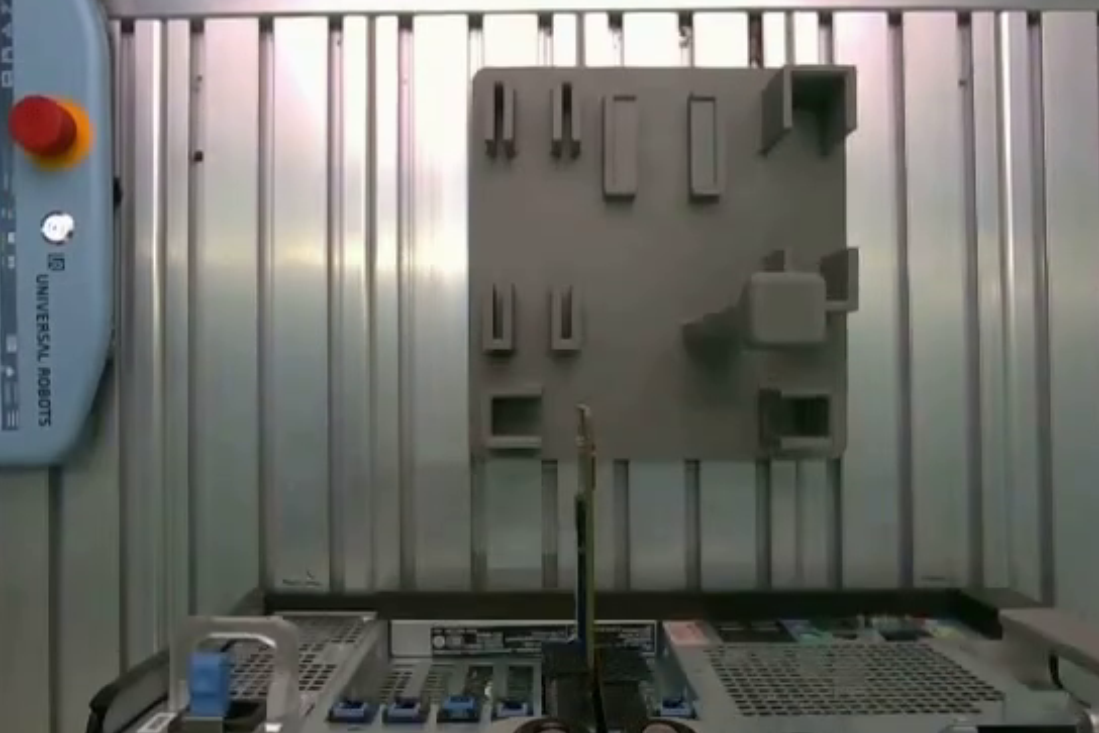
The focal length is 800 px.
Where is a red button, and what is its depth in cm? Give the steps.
Location: (41, 124)
Endpoints: (42, 95), (42, 156)
Apparent size = 156 − 95 = 61 px
Physical size ≈ 3.1 cm
Distance from the camera = focal length × physical size / apparent size = 800 × 3.1 / 61 = 40.7 cm
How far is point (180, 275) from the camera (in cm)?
44.9
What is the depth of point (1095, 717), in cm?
28.5
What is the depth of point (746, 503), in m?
0.446
